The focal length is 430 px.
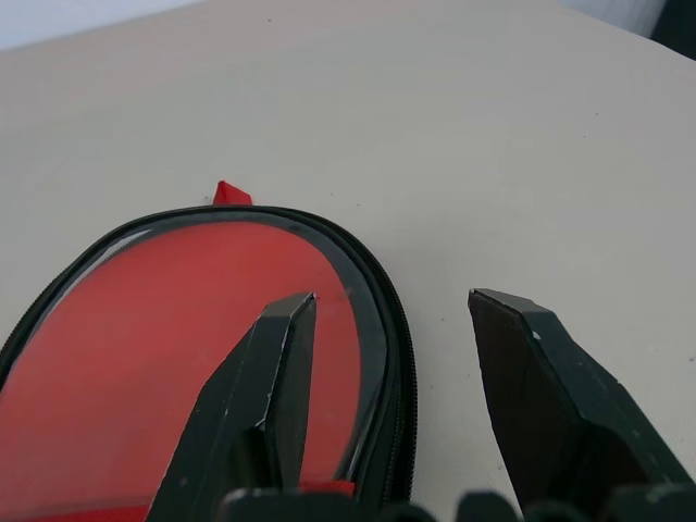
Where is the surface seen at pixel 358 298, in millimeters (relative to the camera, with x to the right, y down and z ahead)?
(6, 16, 175)

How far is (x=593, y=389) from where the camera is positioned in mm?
63

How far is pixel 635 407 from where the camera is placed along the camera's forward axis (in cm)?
6.2

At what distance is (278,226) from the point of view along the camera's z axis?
211 mm

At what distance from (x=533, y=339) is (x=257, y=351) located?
1.82 inches

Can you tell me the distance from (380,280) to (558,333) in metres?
0.11

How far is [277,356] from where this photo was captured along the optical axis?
0.07 m

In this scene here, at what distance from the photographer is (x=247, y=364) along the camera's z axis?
6.8 centimetres

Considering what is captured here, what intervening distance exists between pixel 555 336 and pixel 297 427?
0.153ft

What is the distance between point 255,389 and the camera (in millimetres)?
64

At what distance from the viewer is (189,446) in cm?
5.8

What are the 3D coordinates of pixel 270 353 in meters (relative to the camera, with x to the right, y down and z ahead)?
(-0.012, 0.015, 0.070)

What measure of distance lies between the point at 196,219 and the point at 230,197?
3.5 centimetres

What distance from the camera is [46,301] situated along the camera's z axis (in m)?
0.20
